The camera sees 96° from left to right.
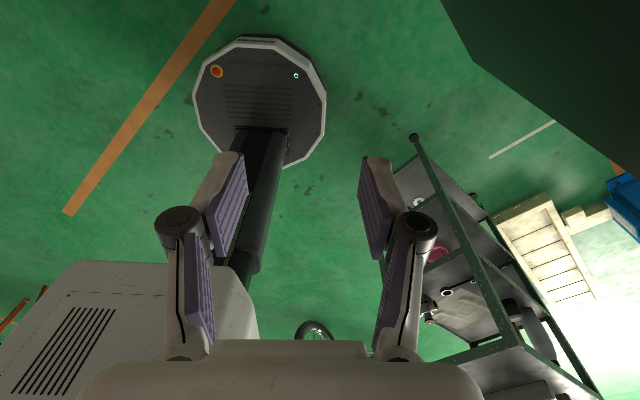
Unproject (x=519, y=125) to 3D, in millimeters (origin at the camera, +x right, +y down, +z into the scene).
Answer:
(1029, -384, 1501)

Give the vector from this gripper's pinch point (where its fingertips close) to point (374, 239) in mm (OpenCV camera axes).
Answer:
(30, 21, -22)

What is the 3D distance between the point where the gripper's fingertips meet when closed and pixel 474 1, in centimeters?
14.2

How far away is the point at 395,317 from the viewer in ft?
0.25

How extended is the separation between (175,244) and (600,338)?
4266mm

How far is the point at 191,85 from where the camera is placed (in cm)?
140.8

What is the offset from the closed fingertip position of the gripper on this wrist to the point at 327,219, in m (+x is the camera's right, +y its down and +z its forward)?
(0.059, 0.136, 1.823)

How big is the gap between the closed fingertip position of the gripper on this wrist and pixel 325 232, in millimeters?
1918

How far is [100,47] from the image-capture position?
1309 millimetres

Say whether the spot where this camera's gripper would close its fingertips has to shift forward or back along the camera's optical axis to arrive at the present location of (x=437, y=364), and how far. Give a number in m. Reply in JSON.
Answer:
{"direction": "back", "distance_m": 0.081}

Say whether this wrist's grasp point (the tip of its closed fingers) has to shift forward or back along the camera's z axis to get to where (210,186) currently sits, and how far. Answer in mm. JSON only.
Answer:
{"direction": "back", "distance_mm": 23}

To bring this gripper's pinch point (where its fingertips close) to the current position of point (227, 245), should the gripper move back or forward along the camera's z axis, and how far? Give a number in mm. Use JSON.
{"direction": "back", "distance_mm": 19}

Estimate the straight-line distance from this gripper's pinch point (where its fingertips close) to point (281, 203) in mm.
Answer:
1758

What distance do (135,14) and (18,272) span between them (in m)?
2.53

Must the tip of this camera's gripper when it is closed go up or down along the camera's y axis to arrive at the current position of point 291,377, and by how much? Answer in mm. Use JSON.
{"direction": "down", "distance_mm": 36}

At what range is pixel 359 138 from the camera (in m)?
1.57

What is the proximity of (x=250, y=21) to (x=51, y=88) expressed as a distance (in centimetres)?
106.7

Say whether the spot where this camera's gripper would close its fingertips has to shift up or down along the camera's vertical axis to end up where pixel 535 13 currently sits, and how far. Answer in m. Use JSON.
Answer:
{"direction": "up", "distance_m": 0.066}

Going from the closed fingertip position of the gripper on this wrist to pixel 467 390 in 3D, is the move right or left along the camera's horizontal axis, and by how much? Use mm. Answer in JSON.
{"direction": "right", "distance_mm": 34}

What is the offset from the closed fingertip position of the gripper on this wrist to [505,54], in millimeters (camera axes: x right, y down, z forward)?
(115, -79, 32)
